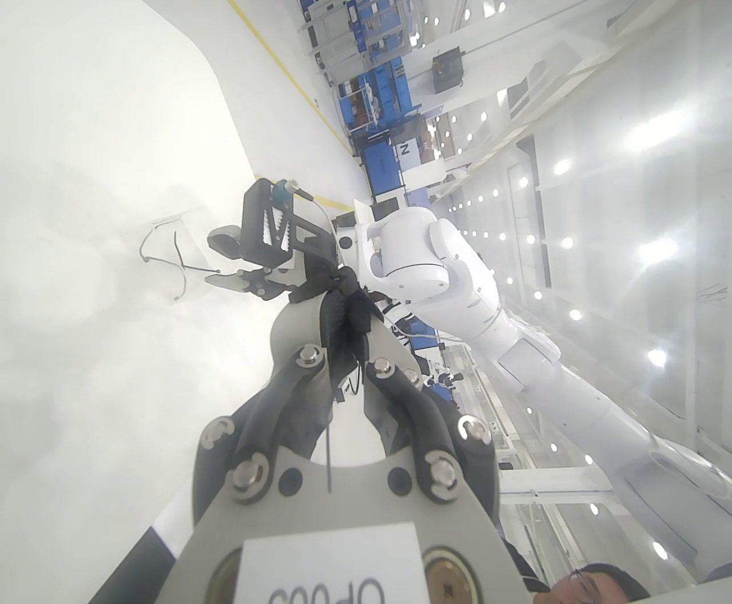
How far away from the viewer does the surface at column 157, row 354 sit?
A. 0.2 m
B. 0.1 m
C. 0.3 m
C.
Camera-to-surface at column 562, row 181 range?
A. 4.4 m
B. 8.8 m
C. 17.8 m
A.
I need to know if the surface at column 460, row 433 is closer than 0.03 m to the camera.
A. Yes
B. No
B.
What's the depth to the surface at column 511, row 227?
A. 3.5 m
B. 5.7 m
B.
depth from camera for the surface at column 537, row 463
A. 4.8 m
B. 2.5 m
A.
